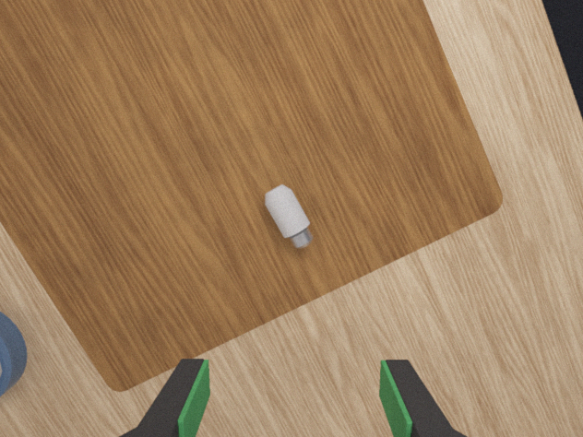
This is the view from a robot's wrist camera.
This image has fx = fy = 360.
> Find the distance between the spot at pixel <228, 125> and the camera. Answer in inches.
11.3 inches
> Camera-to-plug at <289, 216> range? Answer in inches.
10.8 inches
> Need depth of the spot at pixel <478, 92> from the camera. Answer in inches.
11.2 inches
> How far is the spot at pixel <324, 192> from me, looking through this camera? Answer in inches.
11.7 inches
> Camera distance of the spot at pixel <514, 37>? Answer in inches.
11.0 inches
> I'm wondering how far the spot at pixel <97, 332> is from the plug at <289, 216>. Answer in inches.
7.9 inches
